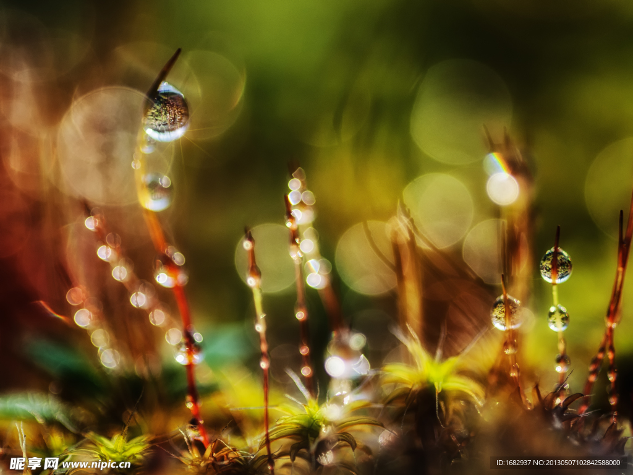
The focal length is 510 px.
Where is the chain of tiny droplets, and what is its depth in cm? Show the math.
Pixel: (299, 297)
Edge pixels: (286, 194), (311, 394)
Apparent size = √((311 - 286)² + (394 - 194)²) = 202 px
Real size ≈ 1.2 cm
Distance = focal length × real size / apparent size = 510 × 1.2 / 202 = 3.0 cm
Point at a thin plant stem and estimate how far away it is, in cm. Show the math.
Pixel: (170, 264)
Edge pixels: (167, 61), (205, 445)
Apparent size = √((205 - 167)² + (445 - 61)²) = 386 px
Real size ≈ 2.2 cm
Distance = focal length × real size / apparent size = 510 × 2.2 / 386 = 2.9 cm
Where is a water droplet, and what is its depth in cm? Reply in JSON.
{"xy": [167, 114], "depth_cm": 3.0}
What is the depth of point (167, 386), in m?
0.04
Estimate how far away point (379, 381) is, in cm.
3.4
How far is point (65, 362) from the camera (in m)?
0.04
